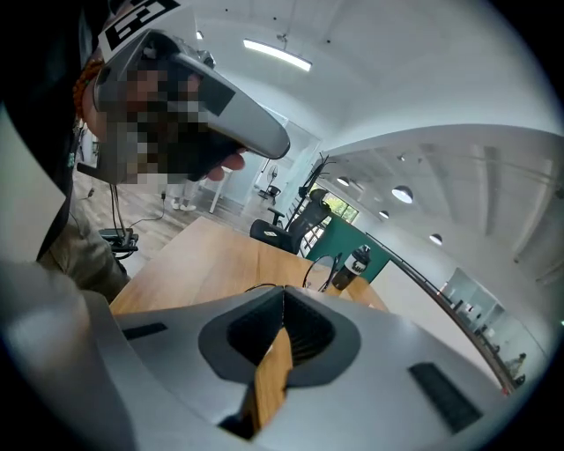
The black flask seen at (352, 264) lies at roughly 1.6 feet from the camera.
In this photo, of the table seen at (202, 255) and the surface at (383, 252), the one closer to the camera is the table seen at (202, 255).
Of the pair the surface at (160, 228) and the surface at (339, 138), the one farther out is the surface at (339, 138).
